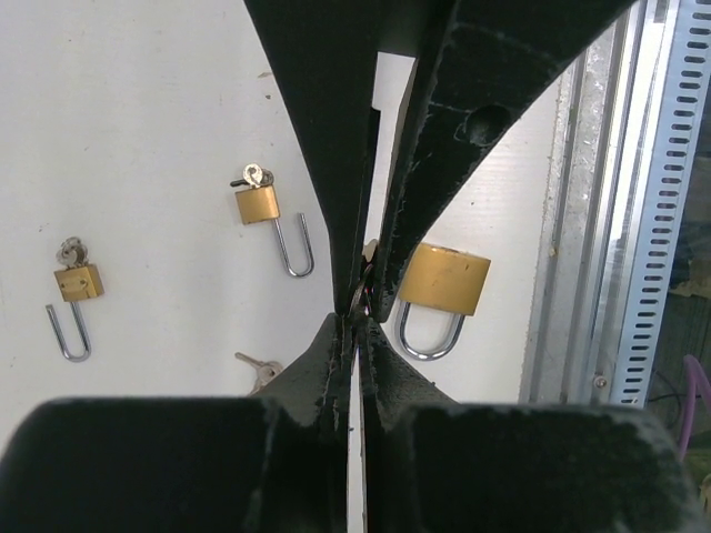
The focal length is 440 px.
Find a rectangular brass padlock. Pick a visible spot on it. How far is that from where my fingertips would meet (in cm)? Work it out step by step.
Where the fingertips would meet: at (356, 323), depth ≈ 14.9 cm
Rectangular brass padlock: at (258, 204), depth ≈ 33.8 cm
Ahead = object depth - fingertip depth = 33.8 - 14.9 = 18.9 cm
Right of the fingertips ≈ -7.6 cm
Down from the fingertips ≈ -6.9 cm
Distance = √(ahead² + right² + down²) = √(18.9² + (-7.6)² + (-6.9)²) = 21.5 cm
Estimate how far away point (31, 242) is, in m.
0.34
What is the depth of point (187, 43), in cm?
32.2
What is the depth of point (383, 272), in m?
0.12
